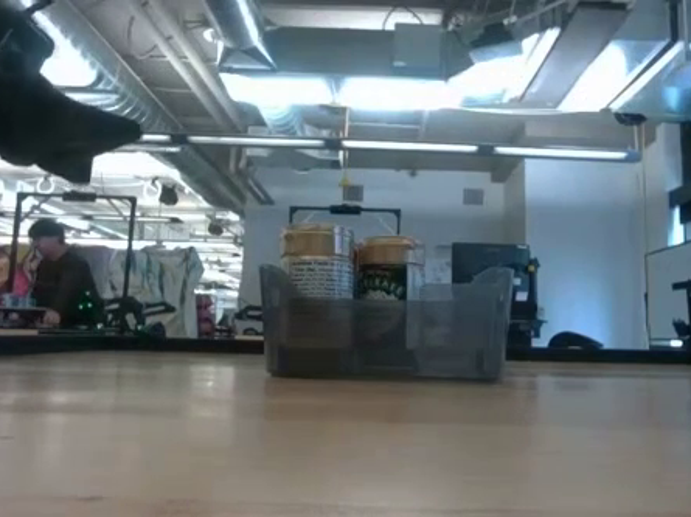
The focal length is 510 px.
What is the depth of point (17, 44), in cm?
38.6
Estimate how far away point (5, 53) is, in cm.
37.9
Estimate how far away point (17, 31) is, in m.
0.38
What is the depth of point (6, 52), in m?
0.38
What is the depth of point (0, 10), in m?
0.37
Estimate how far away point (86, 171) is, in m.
0.47
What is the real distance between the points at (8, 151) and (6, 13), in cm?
9.9
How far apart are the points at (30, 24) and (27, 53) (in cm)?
2.3
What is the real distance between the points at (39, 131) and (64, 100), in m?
0.03
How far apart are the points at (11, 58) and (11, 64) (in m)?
0.005
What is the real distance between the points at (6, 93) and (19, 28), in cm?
6.7
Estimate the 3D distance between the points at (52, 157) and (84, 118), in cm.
4.8
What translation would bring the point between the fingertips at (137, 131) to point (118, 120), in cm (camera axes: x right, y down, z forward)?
-1.0, -0.6, -0.9
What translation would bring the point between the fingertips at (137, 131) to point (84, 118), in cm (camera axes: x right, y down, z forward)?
-3.1, -0.4, -1.8
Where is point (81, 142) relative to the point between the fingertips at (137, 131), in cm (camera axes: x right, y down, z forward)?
-3.3, 1.3, -1.8
